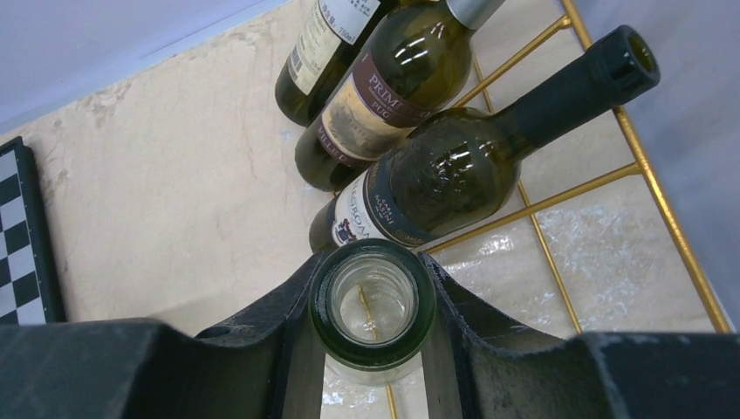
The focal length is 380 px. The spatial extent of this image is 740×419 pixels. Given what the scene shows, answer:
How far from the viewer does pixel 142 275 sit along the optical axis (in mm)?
457

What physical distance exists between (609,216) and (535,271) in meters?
0.089

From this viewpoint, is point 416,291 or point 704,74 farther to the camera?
point 704,74

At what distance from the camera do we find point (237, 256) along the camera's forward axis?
1.429 feet

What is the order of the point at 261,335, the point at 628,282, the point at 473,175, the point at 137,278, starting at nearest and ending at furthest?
the point at 261,335, the point at 473,175, the point at 628,282, the point at 137,278

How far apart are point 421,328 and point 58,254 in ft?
1.895

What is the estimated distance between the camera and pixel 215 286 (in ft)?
1.423

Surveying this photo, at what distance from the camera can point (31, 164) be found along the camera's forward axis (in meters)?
0.515

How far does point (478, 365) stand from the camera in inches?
2.61

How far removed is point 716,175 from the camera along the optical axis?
0.322 metres

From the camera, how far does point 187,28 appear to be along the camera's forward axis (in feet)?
1.694

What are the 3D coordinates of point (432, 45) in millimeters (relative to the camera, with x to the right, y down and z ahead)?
(35, -108, 241)

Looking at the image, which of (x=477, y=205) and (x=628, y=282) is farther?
(x=628, y=282)

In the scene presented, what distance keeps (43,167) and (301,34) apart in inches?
17.69

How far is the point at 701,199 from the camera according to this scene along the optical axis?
1.126ft

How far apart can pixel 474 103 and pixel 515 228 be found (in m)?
0.143

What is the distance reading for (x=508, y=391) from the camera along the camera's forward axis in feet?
0.173

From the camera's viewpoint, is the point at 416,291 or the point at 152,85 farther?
the point at 152,85

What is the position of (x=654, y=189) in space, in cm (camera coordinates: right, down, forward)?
(12.5, -1.1, 16.9)

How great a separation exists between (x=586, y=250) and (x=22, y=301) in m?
0.648

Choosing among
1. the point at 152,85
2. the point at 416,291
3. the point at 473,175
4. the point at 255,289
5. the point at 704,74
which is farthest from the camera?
the point at 152,85

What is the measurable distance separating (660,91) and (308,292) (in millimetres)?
403

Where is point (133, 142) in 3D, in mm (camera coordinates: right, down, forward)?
(-324, -96, 499)
